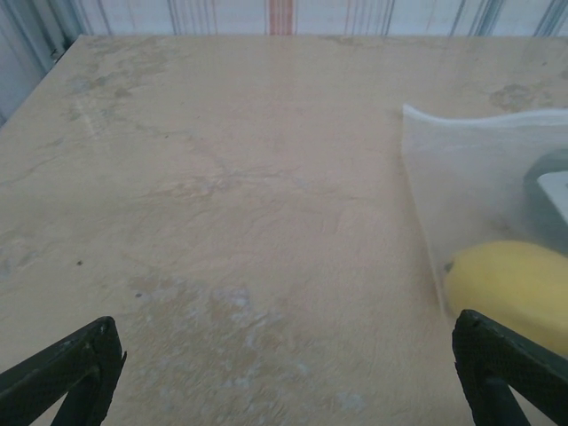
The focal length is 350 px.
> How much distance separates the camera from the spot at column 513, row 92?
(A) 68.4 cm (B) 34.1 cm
B
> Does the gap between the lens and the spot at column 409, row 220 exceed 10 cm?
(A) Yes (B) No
A
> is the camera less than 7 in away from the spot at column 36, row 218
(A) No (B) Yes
A
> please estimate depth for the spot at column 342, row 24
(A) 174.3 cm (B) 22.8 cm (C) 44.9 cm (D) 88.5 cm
C
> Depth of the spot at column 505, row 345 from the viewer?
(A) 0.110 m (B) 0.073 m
B
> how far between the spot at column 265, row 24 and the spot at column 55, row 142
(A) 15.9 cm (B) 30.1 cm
B
